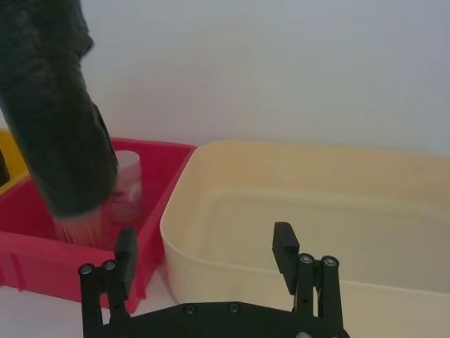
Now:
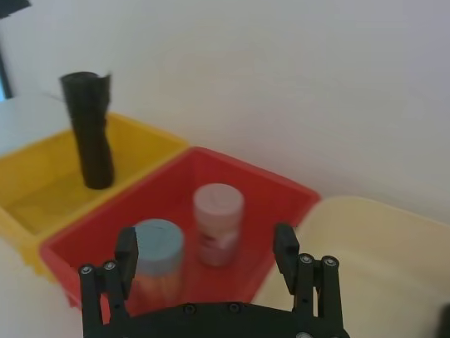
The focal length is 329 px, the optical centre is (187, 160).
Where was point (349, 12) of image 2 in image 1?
[185, 9]
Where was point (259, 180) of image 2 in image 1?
[147, 148]
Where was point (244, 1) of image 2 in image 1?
[107, 9]
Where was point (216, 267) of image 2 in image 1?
[129, 222]
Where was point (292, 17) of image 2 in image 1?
[146, 17]
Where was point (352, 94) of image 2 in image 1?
[200, 69]
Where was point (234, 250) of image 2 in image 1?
[141, 202]
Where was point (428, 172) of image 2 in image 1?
[261, 115]
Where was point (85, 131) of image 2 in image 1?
out of view
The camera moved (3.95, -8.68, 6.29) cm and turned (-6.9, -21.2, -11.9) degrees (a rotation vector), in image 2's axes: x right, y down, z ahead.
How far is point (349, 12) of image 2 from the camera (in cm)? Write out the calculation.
In image 1: (185, 9)
Lens distortion: small
Without the rotation = (185, 9) rotated by (6.9, 21.2, 11.9) degrees = (359, -42)
Parallax in y = -42 - 12 = -54 px
Pixels from centre = -42 - 160 = -202 px
Depth = (focal length * move down - pixels from centre * move ahead) / parallax = (329 * (-8.68) - (-202) * 6.29) / (-54) = (-2855.72 - (-1270.58)) / (-54) = -1585.14 / (-54) = 29.4 cm
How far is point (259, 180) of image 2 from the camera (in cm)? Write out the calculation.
In image 1: (147, 148)
Lens distortion: small
Without the rotation = (147, 148) rotated by (6.9, 21.2, 11.9) degrees = (278, 112)
Parallax in y = 112 - 180 = -68 px
Pixels from centre = 112 - 160 = -48 px
Depth = (focal length * move down - pixels from centre * move ahead) / parallax = (329 * (-8.68) - (-48) * 6.29) / (-68) = (-2855.72 - (-301.92)) / (-68) = -2553.8 / (-68) = 37.6 cm
